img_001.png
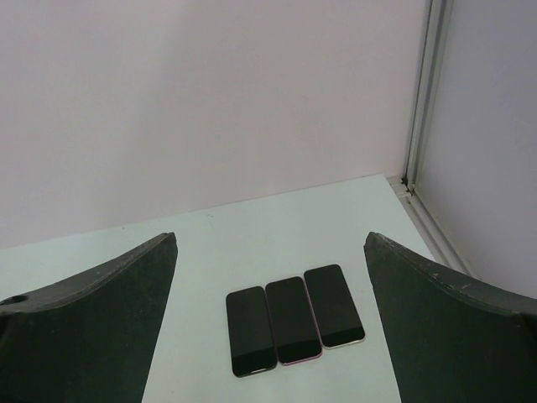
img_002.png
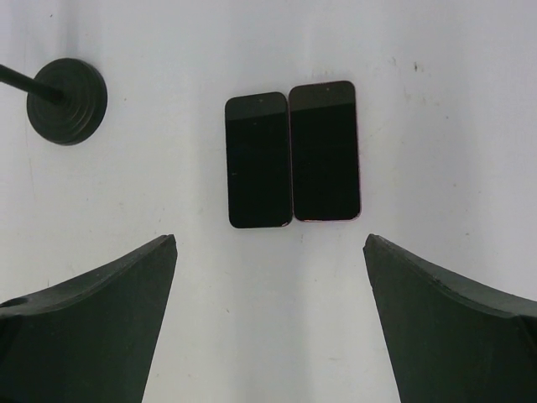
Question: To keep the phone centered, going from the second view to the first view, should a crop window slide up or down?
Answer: Down.

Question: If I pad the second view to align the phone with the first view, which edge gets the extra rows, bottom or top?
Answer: Top.

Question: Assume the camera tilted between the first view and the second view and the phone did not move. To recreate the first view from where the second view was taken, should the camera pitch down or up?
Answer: Up.

